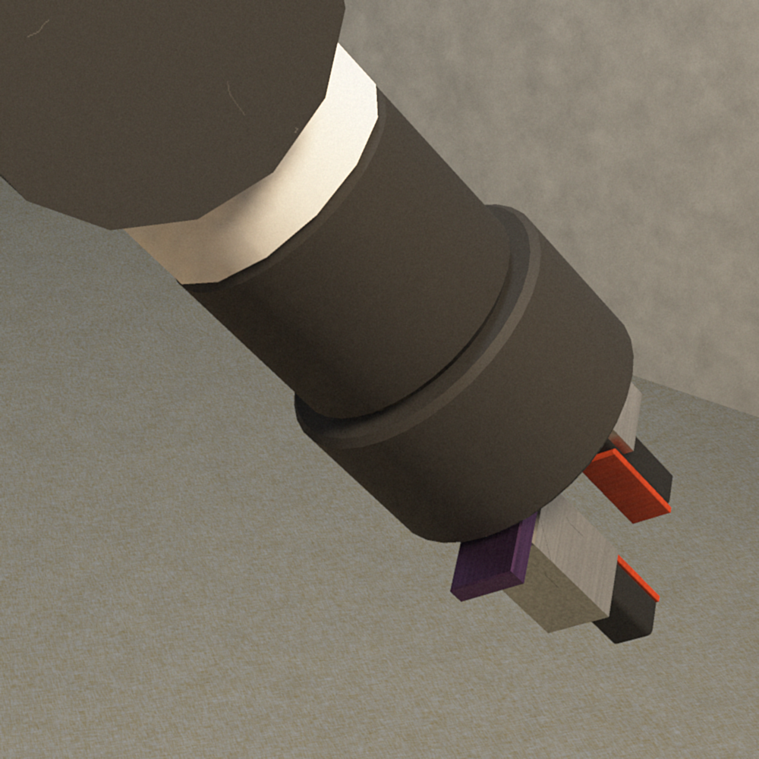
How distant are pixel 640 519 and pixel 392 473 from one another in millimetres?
115

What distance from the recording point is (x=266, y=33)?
0.43 metres

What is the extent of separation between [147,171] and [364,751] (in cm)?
173.5

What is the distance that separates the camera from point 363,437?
50.2cm

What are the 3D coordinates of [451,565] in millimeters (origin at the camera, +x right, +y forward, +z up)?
(92, 2510, -238)

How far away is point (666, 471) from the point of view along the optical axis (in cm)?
59.3

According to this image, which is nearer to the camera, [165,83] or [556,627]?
[165,83]

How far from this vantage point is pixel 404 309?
48.1 centimetres

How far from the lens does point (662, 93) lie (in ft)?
9.69

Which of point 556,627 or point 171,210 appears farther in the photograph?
point 556,627

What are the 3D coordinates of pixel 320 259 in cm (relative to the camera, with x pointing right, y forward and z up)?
(-1.4, 46.9, 2.9)

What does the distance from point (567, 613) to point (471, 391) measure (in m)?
0.08

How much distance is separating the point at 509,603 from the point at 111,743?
561 millimetres

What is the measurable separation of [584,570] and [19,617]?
189.2 centimetres

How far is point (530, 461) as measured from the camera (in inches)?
19.85

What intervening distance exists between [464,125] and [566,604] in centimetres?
273.7

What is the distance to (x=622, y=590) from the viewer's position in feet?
1.81

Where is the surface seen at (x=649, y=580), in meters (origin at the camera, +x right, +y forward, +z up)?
(0.343, 2.491, -0.255)

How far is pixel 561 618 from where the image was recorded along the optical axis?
1.777 feet

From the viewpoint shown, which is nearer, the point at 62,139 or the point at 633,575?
the point at 62,139

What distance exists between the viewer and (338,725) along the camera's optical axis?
2.15m
